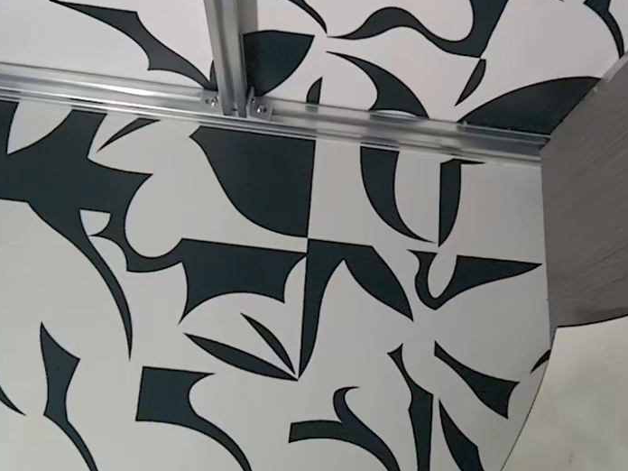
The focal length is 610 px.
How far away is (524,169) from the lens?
81.7 centimetres

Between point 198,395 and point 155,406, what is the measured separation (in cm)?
4.8

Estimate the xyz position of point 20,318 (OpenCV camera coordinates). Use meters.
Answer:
(-0.332, 0.086, 0.714)

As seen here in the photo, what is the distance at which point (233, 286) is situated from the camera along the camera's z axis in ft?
2.44

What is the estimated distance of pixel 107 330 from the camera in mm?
718

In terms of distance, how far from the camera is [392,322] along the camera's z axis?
2.446 ft

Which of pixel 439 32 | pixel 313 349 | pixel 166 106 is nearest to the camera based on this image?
pixel 439 32

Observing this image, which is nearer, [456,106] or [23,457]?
[23,457]

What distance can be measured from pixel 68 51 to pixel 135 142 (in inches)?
4.93

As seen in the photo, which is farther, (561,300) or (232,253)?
(232,253)

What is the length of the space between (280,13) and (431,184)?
30.2cm

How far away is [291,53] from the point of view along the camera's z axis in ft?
2.26

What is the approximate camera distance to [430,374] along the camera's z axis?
28.82 inches

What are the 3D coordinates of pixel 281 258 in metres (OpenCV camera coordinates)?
(-0.039, 0.026, 0.757)

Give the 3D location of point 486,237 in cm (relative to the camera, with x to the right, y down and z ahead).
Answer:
(22.7, 0.3, 78.6)

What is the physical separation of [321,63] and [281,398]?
0.37 meters

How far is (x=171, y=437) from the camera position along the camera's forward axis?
2.269 ft

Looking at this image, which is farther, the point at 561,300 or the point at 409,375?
the point at 409,375

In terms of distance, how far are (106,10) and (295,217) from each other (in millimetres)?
307

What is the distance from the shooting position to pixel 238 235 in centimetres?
76.0

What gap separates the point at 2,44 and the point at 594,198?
689 millimetres

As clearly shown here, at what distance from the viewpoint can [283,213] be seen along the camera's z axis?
2.533ft

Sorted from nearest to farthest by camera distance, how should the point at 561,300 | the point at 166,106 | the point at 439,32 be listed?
1. the point at 439,32
2. the point at 561,300
3. the point at 166,106
